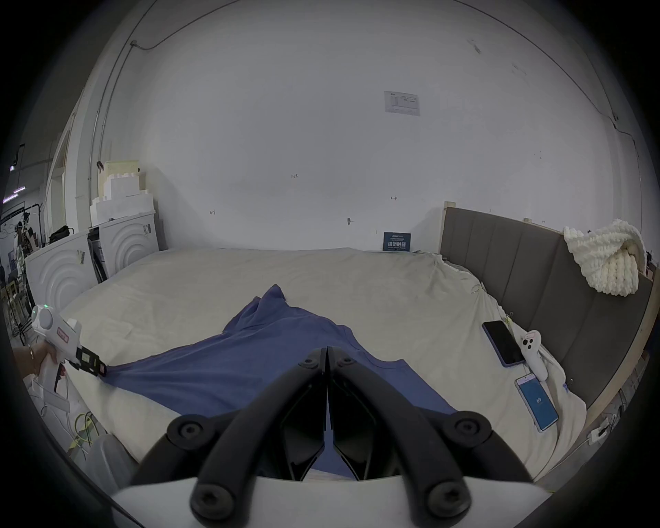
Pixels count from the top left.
Q1. What's the z-distance of the surface at x=443, y=115 from the camera?
A) 122.7 inches
B) 80.3 inches
C) 52.5 inches
D) 34.4 inches
A1. D

Q2. What's the depth to the surface at x=249, y=239?
A) 50.4 inches
B) 88.0 inches
A2. A

Q3. Distance of the surface at x=314, y=243 from the lens?
A) 78.0 inches
B) 123.7 inches
C) 49.1 inches
D) 196.3 inches
A3. C

